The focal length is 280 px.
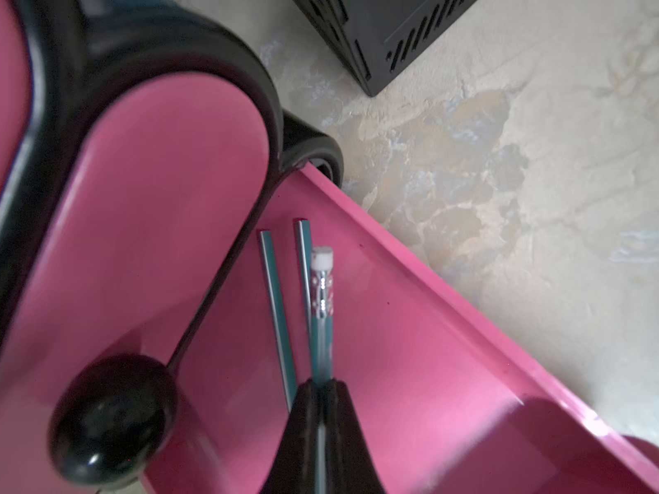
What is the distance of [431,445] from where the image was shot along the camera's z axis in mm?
125

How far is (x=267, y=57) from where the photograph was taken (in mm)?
178

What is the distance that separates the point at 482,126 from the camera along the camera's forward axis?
0.13m

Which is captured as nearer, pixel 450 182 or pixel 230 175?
pixel 230 175

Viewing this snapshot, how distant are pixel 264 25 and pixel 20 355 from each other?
0.20 m

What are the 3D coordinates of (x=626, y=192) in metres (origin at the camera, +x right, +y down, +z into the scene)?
(0.114, -0.019, 0.106)

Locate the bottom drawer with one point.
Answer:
(434,307)

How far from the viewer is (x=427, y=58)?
0.14m

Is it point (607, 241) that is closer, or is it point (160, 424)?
point (160, 424)

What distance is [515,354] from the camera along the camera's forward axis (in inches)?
3.34

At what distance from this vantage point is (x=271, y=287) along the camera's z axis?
147mm

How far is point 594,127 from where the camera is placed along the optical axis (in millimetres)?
111

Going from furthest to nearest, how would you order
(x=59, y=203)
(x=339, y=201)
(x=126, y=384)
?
(x=339, y=201)
(x=126, y=384)
(x=59, y=203)

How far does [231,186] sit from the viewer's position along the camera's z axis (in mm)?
80

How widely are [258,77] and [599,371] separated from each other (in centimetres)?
15.3

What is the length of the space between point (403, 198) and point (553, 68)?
78 mm

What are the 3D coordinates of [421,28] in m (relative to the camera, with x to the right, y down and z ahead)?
(0.042, -0.094, 0.126)

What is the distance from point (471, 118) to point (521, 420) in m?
0.12
